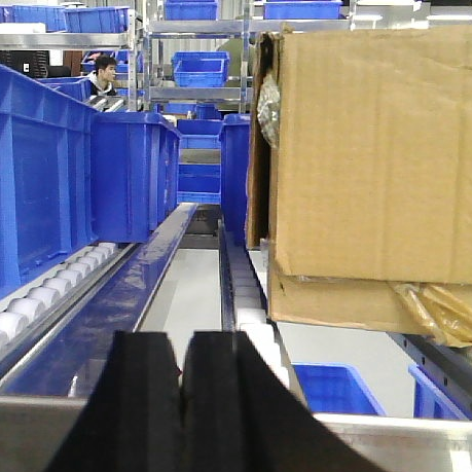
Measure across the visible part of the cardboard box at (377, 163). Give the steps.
Actual span ≈ 19.3 cm
Edge pixels: (377, 30), (377, 330)
Apparent span = 330 - 30 = 300 px
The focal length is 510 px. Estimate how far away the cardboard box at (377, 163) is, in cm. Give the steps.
Depth = focal length × actual span / apparent span = 510 × 19.3 / 300 = 32.8 cm
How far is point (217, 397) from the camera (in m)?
0.089
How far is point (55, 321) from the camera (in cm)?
39.4
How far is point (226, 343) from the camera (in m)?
0.106
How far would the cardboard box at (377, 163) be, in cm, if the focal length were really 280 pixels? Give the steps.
Depth = focal length × actual span / apparent span = 280 × 19.3 / 300 = 18.0 cm
